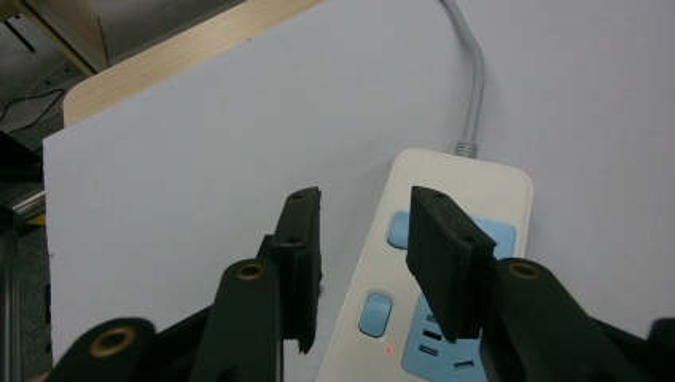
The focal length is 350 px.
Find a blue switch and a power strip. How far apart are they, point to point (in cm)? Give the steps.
Blue switch: at (376, 312), depth ~ 15.5 cm
Power strip: at (390, 346), depth ~ 14.8 cm
Gap in the image plane ~ 1.3 cm
Depth gap = 15.5 - 14.8 = 0.7 cm
Straight-line distance = sqrt(gap in the image plane**2 + depth gap**2) = sqrt(1.3**2 + 0.7**2) = 1.5 cm
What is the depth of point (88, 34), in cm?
148.3
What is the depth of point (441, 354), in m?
0.142
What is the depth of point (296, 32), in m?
0.310
